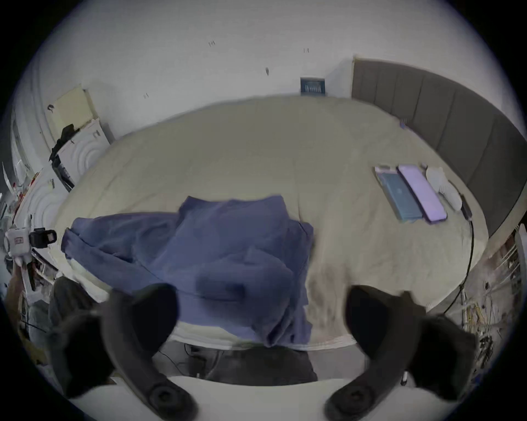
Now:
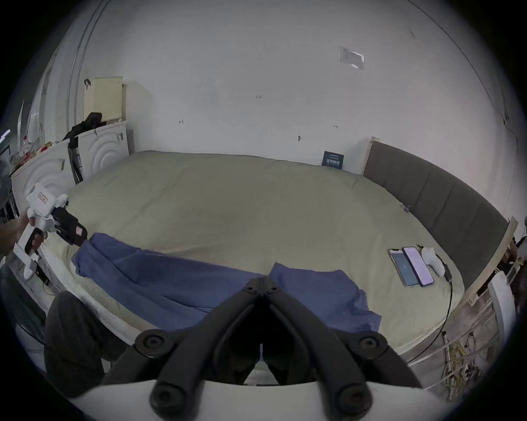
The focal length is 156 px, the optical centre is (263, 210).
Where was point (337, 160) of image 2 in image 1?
[317, 86]
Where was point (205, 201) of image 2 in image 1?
[156, 158]
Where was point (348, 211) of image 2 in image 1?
[317, 128]
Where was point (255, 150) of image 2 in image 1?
[224, 96]
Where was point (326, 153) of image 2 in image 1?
[303, 80]
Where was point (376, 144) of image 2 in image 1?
[358, 61]
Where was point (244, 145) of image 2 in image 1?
[212, 94]
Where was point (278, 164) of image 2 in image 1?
[247, 102]
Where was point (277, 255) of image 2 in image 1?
[204, 189]
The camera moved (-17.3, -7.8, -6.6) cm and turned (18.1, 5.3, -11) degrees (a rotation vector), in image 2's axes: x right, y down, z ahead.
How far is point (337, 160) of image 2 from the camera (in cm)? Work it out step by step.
Same point in image 1: (317, 86)
Lens distortion: too large to triangulate
Estimated depth ≈ 114.9 cm
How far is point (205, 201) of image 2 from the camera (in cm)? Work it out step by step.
Same point in image 1: (156, 158)
Lens distortion: too large to triangulate
Estimated depth ≈ 49.7 cm
